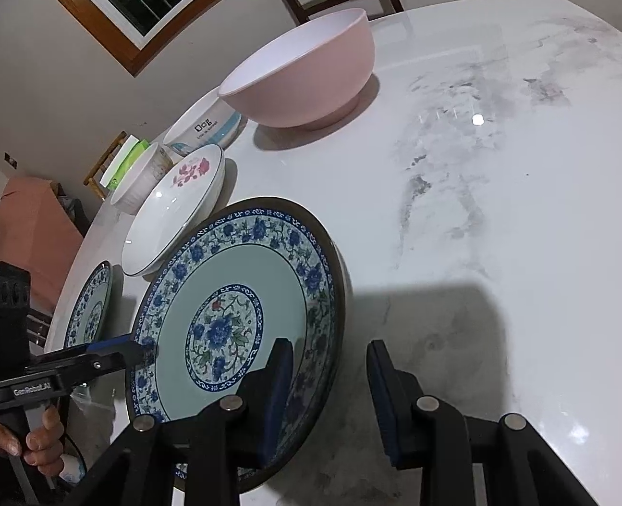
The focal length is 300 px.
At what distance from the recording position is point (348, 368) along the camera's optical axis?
133 millimetres

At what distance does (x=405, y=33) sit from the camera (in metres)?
0.318

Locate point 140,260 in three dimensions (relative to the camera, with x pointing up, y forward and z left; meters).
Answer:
(-0.006, 0.299, 0.196)

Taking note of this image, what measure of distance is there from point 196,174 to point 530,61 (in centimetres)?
39.2

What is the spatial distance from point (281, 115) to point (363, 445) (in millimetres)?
232

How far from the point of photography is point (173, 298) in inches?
8.89

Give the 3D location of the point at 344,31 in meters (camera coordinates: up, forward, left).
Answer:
(0.157, 0.165, -0.021)

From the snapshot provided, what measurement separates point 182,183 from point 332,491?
36.5 cm

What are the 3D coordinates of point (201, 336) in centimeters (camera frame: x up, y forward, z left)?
(-5.7, 19.1, 7.7)

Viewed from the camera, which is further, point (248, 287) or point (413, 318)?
point (248, 287)

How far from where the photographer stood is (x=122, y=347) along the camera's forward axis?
18.4 cm

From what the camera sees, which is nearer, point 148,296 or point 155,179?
point 148,296

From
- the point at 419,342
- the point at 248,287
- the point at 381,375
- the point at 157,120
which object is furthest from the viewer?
the point at 157,120

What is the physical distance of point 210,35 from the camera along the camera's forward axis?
3.063 ft

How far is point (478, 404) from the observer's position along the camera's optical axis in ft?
0.309

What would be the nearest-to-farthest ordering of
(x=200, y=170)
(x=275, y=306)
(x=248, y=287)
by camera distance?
(x=275, y=306)
(x=248, y=287)
(x=200, y=170)

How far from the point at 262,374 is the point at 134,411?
0.521ft

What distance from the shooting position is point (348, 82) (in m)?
0.199

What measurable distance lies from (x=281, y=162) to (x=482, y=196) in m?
0.180

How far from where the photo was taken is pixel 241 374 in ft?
0.512

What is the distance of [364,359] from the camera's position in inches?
5.19

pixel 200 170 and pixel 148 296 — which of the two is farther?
pixel 200 170

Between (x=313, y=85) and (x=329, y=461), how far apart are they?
0.758ft
